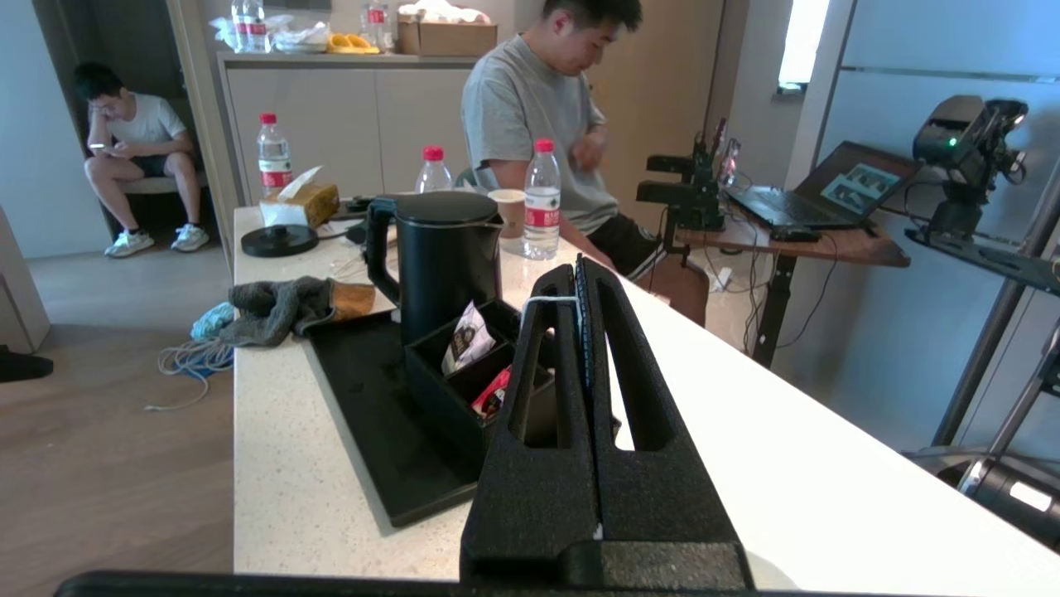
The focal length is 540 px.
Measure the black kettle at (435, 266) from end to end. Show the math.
Actual size ≈ 16.1 cm
Edge pixels: (429, 193), (440, 326)
Apparent size = √((440 − 429)² + (326 − 193)²) = 133 px
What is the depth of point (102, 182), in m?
2.990
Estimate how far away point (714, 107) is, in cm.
315.6
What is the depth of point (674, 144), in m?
3.107
